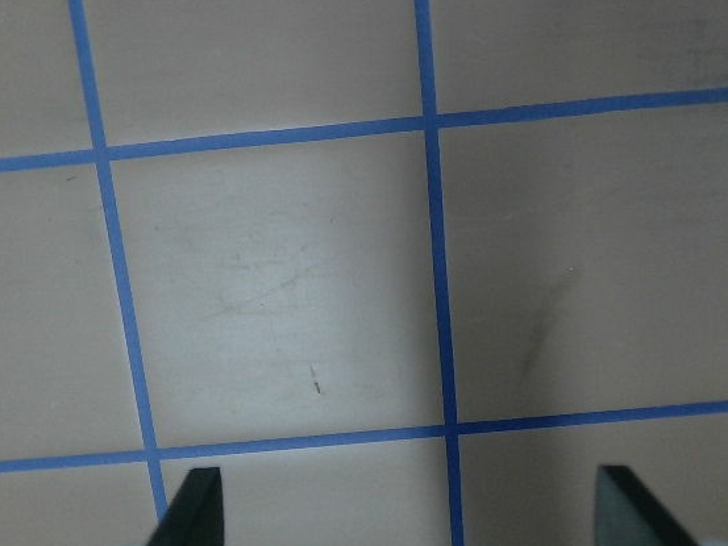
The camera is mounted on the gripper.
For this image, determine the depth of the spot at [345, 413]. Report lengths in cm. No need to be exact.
The camera is 49 centimeters from the spot at [345, 413].
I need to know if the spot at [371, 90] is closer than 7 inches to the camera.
No.
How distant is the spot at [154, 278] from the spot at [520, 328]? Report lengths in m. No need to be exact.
It comes to 0.28 meters.
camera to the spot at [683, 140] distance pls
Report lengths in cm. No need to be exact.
I'd say 44 centimeters.
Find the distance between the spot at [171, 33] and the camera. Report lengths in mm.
I'd say 427 millimeters.
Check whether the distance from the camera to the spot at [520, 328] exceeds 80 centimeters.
No.
